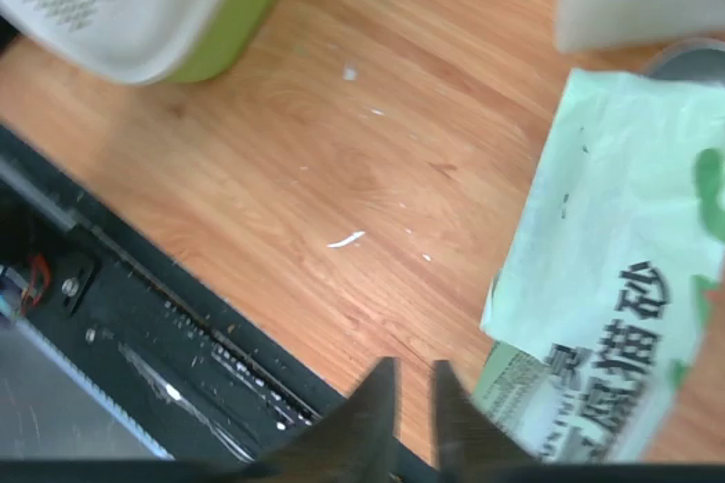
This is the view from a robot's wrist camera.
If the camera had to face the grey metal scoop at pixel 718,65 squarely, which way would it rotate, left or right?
right
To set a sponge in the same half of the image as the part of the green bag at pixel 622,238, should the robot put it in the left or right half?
right
